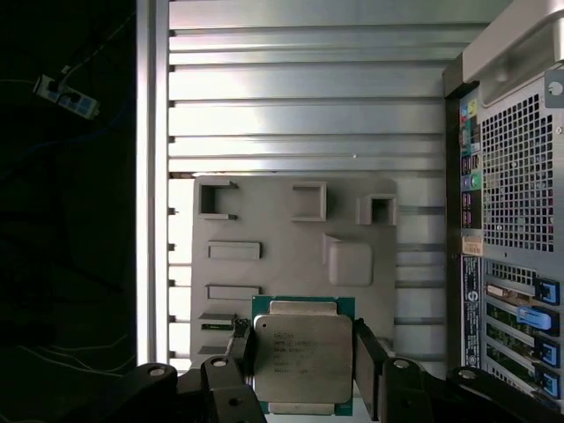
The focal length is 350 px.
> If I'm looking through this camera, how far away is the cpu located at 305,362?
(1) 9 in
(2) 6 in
2
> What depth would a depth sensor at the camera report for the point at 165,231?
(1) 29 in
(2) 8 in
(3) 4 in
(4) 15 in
4
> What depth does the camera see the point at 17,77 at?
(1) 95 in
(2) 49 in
2
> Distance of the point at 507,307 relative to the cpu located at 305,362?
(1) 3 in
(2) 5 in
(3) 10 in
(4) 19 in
3
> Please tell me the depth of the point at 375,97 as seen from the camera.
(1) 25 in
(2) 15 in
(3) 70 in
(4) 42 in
2
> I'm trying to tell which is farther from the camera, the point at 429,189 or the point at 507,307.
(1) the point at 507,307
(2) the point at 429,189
2
